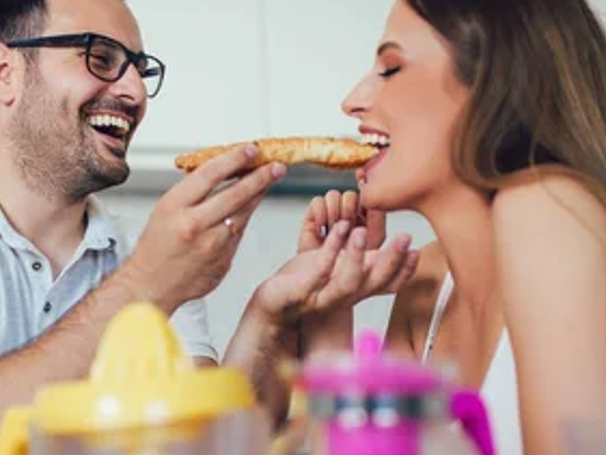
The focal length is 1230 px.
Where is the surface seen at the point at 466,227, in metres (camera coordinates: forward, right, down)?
(1.46, 0.19, 0.00)

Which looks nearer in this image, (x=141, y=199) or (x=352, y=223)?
(x=352, y=223)

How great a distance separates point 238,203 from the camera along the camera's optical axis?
1454mm

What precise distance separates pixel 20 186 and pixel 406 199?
74 cm

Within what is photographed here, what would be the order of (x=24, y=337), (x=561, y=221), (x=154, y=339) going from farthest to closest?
(x=24, y=337)
(x=561, y=221)
(x=154, y=339)

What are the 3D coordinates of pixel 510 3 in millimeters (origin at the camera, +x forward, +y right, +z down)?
(1384, 225, -245)

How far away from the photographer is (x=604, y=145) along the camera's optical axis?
4.27ft

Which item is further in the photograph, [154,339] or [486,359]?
[486,359]

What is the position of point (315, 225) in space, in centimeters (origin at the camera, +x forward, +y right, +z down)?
(162, 2, 0)

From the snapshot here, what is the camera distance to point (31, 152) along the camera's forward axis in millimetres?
1940

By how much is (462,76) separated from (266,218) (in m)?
2.04

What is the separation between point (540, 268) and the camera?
1140mm

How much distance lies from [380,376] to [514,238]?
22.1 inches

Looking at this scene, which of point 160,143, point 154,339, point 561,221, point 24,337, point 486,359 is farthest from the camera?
point 160,143

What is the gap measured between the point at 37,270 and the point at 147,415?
1208 mm

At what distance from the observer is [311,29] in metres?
3.14

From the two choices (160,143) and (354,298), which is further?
(160,143)

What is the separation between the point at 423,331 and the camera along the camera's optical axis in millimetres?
1677

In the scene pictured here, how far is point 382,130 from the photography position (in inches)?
57.2

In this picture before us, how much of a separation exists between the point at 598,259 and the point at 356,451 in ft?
1.83

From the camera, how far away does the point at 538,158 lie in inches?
51.5

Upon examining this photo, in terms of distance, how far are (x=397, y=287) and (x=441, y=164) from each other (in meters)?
0.28

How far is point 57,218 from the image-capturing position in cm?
194
